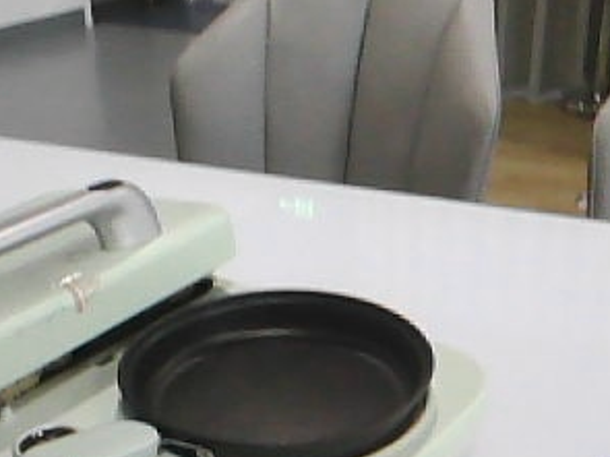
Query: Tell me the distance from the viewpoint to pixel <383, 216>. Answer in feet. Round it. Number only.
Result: 3
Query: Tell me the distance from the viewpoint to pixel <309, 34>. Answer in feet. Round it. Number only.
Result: 5
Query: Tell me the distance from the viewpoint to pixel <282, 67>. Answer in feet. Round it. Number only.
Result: 5
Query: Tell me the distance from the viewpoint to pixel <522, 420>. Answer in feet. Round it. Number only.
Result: 2
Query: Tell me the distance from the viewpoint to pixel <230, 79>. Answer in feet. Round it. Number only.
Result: 5
